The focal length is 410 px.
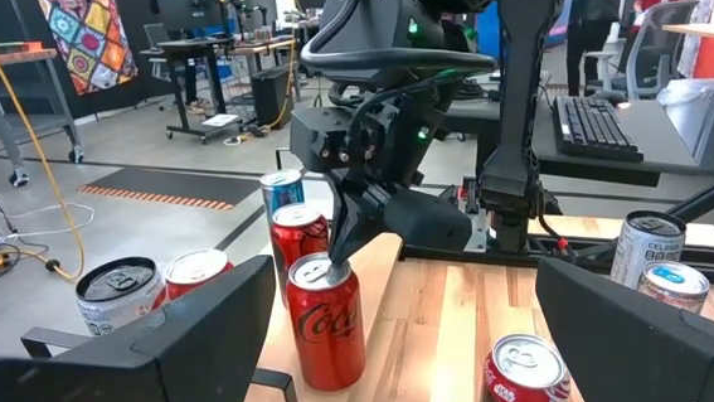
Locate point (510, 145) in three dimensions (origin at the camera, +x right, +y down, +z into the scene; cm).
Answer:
(20.8, -7.5, 54.5)

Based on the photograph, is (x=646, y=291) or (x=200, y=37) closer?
(x=646, y=291)

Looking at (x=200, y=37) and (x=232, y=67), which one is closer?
(x=200, y=37)

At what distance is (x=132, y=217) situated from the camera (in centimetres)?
278.8

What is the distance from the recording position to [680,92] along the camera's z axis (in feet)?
9.36

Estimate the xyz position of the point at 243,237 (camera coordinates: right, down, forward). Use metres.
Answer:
(-0.675, 0.219, 2.462)

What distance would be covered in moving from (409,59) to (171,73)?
171.71 inches

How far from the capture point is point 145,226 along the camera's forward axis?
2.65 meters

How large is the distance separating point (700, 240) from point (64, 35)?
6.05 metres

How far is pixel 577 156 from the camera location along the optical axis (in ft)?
2.78

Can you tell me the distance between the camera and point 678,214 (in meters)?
0.53

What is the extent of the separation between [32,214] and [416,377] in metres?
3.37

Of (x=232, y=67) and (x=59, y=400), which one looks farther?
(x=232, y=67)

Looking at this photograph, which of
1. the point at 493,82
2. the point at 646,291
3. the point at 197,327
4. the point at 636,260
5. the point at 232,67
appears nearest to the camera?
the point at 197,327

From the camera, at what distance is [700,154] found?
286.0 cm

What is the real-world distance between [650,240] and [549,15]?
0.888ft

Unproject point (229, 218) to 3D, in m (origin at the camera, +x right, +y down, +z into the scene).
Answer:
(-0.828, 0.116, 2.692)

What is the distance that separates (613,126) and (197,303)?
42.82 inches

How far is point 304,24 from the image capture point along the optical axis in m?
5.31

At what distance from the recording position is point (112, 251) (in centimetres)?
239.6

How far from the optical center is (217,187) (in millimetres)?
3153

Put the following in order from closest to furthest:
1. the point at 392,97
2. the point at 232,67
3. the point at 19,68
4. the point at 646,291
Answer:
the point at 392,97 < the point at 646,291 < the point at 19,68 < the point at 232,67

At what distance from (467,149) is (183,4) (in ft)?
9.62
